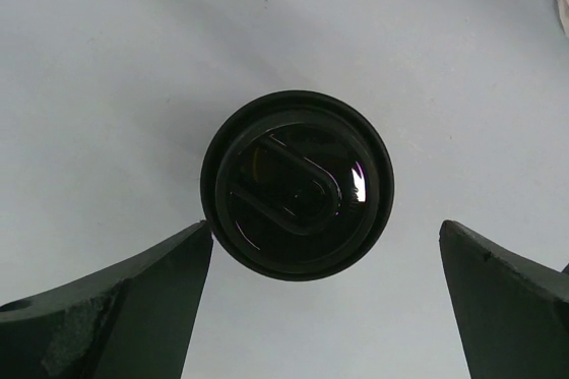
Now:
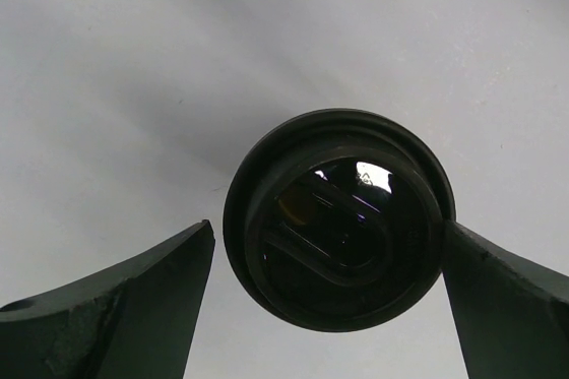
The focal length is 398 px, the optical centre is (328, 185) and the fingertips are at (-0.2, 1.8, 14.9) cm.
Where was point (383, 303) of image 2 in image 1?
[331, 249]
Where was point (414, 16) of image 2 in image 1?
[368, 25]
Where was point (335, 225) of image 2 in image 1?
[291, 182]
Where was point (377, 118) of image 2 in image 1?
[328, 97]
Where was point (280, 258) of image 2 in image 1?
[244, 208]
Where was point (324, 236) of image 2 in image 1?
[280, 192]
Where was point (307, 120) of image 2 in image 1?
[269, 97]
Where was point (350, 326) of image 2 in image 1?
[304, 269]
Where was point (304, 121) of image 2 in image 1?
[267, 98]
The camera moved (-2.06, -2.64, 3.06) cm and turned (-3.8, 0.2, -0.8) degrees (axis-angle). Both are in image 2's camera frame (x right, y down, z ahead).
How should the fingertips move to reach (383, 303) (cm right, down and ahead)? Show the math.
Match in image 1: (331, 249)
Lens distortion: small
With the camera's turn undone = (331, 249) rotated by (3.8, -0.2, 0.8) degrees = (329, 222)
Parallax in y = 222 − 303 = -81 px
Pixels from centre = 222 − 185 = 37 px
Depth = (focal length × move down − pixels from centre × move ahead) / parallax = (398 × (-2.64) − 37 × 3.06) / (-81) = (-1050.72 − 113.22) / (-81) = -1163.94 / (-81) = 14.4 cm
Right of the camera = (x − centre x) × depth / focal length = (383 − 328) × 14.4 / 398 = 2.0 cm
Down from the camera = (y − centre y) × depth / focal length = (303 − 185) × 14.4 / 398 = 4.3 cm
From the fingertips = (right, down, depth) − fingertips = (2.0, 4.3, 14.4) − (-0.2, 1.8, 14.9) = (2.2, 2.5, -0.5) cm
If I closed now, would that point be between the fingertips? maybe
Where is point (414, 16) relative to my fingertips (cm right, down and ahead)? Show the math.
Match in image 1: (368, 25)
Lens distortion: small
With the camera's turn undone = (368, 25) rotated by (3.8, -0.2, 0.8) degrees = (370, -6)
Parallax in x = 370 − 414 = -44 px
Pixels from centre = 370 − 328 = 42 px
Depth = (focal length × move right − pixels from centre × move ahead) / parallax = (398 × (-2.06) − 42 × 3.06) / (-44) = (-819.88 − 128.52) / (-44) = -948.4 / (-44) = 21.6 cm
Right of the camera = (x − centre x) × depth / focal length = (414 − 328) × 21.6 / 398 = 4.7 cm
Down from the camera = (y − centre y) × depth / focal length = (16 − 185) × 21.6 / 398 = -9.2 cm
From the fingertips = (right, down, depth) − fingertips = (4.7, -9.2, 21.6) − (-0.2, 1.8, 14.9) = (4.9, -11.0, 6.7) cm
If I closed now, would that point be between the fingertips? no
